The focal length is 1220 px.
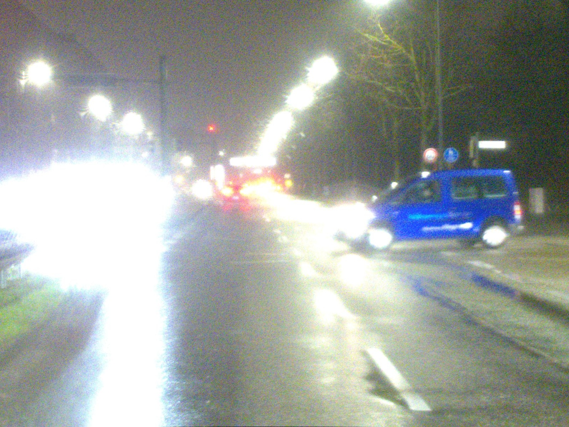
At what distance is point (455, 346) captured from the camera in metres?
11.9

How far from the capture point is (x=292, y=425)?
8002 mm

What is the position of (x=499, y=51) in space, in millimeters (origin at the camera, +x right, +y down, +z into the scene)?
(10267, -7687, 58348)

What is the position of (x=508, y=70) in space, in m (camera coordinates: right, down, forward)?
(10.13, -6.41, 55.25)

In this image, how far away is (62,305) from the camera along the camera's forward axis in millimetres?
13905

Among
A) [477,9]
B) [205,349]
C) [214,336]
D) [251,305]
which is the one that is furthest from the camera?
[477,9]

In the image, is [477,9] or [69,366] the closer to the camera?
[69,366]

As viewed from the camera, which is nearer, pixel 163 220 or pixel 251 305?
pixel 251 305

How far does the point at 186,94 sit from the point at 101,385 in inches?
1304

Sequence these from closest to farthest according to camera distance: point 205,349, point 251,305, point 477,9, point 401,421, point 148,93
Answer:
point 401,421 < point 205,349 < point 251,305 < point 148,93 < point 477,9

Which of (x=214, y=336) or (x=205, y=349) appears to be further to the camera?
(x=214, y=336)

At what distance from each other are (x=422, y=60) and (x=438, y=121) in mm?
6081

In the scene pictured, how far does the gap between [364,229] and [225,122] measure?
15443mm

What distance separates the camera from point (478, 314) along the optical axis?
1467 cm

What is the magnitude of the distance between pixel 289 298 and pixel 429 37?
43176 mm

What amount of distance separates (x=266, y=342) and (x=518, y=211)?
16.3 metres

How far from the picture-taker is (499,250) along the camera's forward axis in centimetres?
2753

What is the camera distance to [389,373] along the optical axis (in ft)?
33.7

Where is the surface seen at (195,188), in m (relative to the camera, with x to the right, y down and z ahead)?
(-3.10, -0.88, 42.21)

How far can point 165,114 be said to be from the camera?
42050 millimetres

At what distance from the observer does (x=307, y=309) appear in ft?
49.7

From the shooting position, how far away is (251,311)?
48.7 feet

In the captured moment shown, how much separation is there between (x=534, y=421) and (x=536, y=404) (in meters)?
0.56
